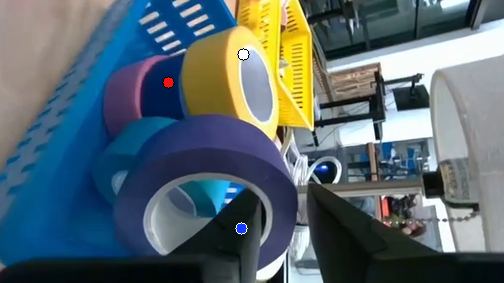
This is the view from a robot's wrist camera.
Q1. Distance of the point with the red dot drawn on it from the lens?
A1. Relative to the camera, the point with the red dot drawn on it sits at a depth of 12.8 cm.

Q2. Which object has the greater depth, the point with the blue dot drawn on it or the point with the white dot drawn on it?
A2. Of the point with the blue dot drawn on it and the point with the white dot drawn on it, the one sitting further away is the point with the white dot drawn on it.

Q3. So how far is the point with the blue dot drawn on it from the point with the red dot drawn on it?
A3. The segment joining the point with the blue dot drawn on it and the point with the red dot drawn on it has a length of 8.3 cm.

